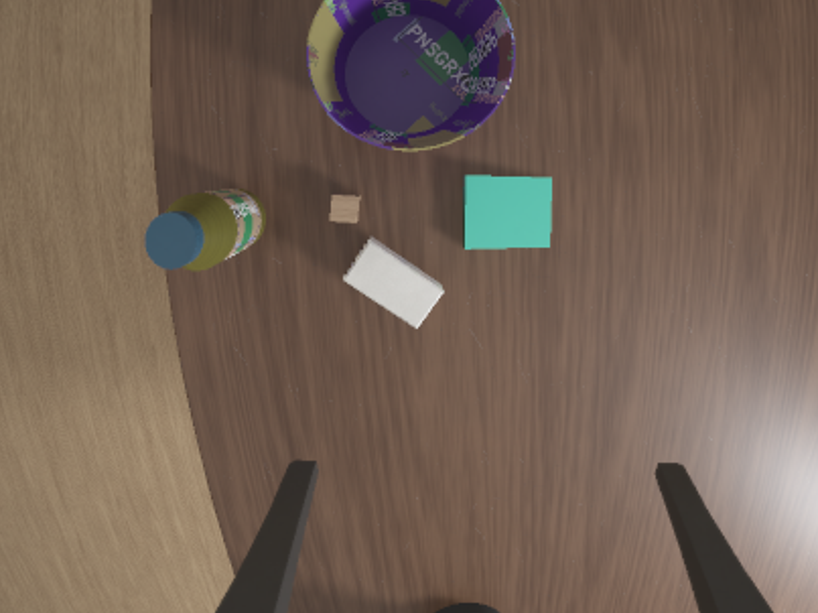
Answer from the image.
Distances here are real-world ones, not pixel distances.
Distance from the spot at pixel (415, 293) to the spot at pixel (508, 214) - 3.6 inches
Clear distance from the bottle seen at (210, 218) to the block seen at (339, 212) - 2.0 inches
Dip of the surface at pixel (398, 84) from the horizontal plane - 0°
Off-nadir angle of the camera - 13°
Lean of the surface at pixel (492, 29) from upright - 11°
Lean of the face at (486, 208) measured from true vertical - 79°
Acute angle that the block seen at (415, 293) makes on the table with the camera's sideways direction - 35°
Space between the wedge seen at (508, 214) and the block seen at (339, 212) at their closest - 3.0 inches
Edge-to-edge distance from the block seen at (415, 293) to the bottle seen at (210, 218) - 2.8 inches
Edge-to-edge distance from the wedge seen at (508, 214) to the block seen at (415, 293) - 1.3 inches
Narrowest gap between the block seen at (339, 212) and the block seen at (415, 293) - 0.6 inches
